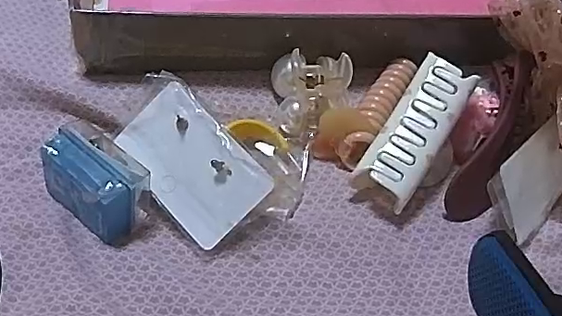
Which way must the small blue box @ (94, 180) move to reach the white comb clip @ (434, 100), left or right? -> right
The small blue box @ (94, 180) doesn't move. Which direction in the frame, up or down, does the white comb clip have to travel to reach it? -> down
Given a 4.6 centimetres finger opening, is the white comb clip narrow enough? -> yes
